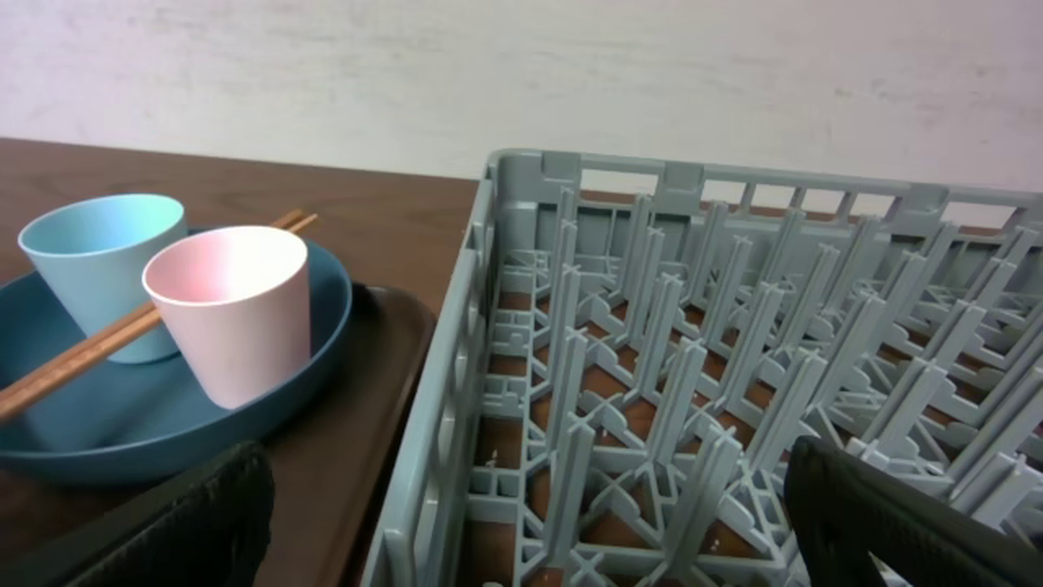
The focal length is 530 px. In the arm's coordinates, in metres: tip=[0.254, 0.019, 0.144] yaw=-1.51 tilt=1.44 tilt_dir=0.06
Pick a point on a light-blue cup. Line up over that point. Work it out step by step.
Light-blue cup: at (114, 250)
Where the gripper would land: below the image
Gap right in the image: about -0.204 m
Gap up in the image: about 0.174 m
Image right, in the arm's axes = (cos(yaw), sin(yaw)) = (cos(-1.51), sin(-1.51)) = (0.061, -0.998)
Image up, in the arm's axes = (-sin(yaw), cos(yaw)) = (0.998, 0.061)
Move = gap right * image right + gap up * image up = -0.204 * (0.061, -0.998) + 0.174 * (0.998, 0.061) = (0.161, 0.214) m
Target = tip + move = (0.254, 0.019) + (0.161, 0.214) = (0.415, 0.233) m
Length of the move = sqrt(0.161^2 + 0.214^2) = 0.268 m
Lined up already (within 0.02 m)? 0.268 >= 0.02, so no
